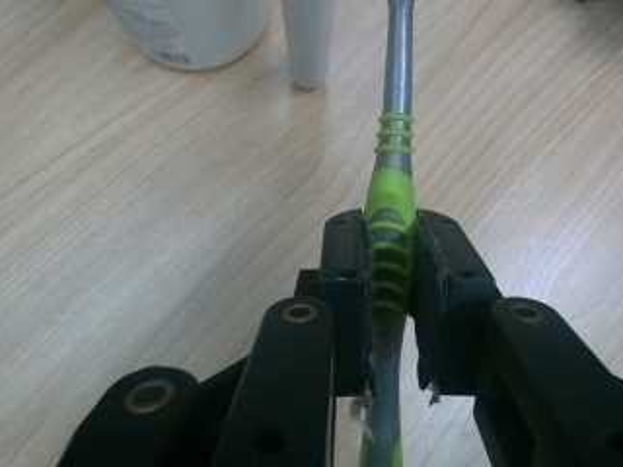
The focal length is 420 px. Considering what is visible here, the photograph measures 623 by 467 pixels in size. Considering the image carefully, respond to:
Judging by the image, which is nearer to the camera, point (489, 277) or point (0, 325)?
point (489, 277)

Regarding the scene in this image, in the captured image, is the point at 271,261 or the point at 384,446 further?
the point at 271,261

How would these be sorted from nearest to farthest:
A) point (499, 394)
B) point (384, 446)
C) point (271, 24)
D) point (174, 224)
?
1. point (499, 394)
2. point (384, 446)
3. point (174, 224)
4. point (271, 24)

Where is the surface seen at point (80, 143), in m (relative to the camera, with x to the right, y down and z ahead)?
(-0.108, -0.043, 0.208)

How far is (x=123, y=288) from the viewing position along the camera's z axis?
192mm

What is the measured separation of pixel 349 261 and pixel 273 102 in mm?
148

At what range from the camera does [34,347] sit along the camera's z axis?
0.188m

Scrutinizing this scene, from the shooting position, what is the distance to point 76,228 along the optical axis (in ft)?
0.652

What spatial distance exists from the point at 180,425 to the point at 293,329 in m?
0.021

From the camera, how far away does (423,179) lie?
20.0cm

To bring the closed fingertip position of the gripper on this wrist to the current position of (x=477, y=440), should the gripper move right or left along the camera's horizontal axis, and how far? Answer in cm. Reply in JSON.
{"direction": "right", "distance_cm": 5.1}

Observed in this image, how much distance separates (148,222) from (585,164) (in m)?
0.213

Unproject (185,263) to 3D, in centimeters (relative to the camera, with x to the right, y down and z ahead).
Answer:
(-5.5, 1.3, 19.4)

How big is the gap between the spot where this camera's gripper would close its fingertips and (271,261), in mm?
89

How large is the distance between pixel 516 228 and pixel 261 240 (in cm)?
12.0

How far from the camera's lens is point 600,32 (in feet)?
0.711

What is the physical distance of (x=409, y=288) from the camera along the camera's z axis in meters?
0.102

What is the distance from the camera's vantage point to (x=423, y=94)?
0.688 feet

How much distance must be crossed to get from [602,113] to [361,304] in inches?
8.09

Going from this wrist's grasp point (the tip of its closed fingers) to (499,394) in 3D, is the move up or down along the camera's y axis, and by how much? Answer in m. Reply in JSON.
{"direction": "down", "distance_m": 0.020}

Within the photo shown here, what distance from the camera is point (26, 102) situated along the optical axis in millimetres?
213

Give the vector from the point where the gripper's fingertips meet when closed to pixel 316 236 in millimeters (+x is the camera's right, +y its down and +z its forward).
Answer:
(-17, -6, 83)

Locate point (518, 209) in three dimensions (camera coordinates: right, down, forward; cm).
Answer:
(10.0, -1.2, 19.6)

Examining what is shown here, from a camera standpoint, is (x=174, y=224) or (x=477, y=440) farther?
(x=174, y=224)

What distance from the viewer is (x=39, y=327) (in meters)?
0.190

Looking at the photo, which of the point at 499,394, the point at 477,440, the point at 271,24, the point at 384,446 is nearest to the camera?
the point at 499,394

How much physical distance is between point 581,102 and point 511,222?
0.079 m
